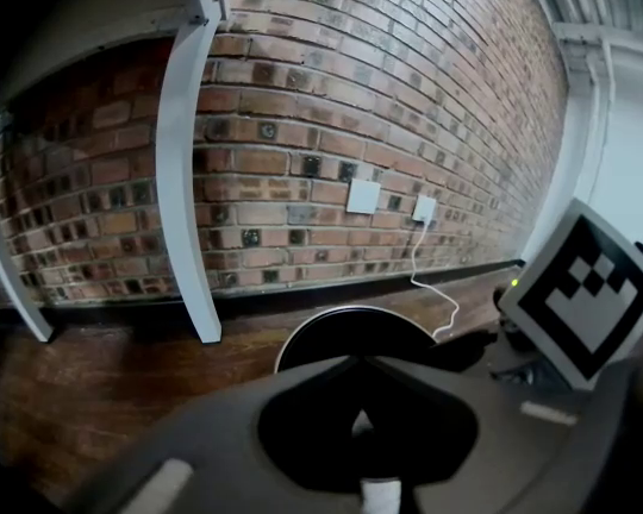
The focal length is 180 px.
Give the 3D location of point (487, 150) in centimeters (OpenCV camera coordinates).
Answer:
(64.7, -45.2, 48.1)

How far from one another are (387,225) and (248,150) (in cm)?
41.2

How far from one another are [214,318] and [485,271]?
4.814 feet

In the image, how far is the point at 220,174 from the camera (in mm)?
332

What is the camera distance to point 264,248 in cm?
43.8

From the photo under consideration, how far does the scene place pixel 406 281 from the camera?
66.1 centimetres

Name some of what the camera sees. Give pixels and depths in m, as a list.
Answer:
- bin (322, 323): 0.231 m

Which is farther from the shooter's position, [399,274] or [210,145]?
[399,274]

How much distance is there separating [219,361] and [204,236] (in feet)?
0.97

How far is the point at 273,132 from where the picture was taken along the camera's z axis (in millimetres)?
324

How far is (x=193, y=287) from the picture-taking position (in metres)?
0.33

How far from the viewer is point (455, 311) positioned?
0.60 m

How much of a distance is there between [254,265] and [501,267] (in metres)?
1.74

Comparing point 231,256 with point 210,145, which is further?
point 231,256

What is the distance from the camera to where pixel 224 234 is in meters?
0.39

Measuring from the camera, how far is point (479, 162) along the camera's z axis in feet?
1.63

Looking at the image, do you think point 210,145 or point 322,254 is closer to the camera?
point 210,145

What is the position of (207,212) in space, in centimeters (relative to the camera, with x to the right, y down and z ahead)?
(-24.5, -9.6, 35.9)
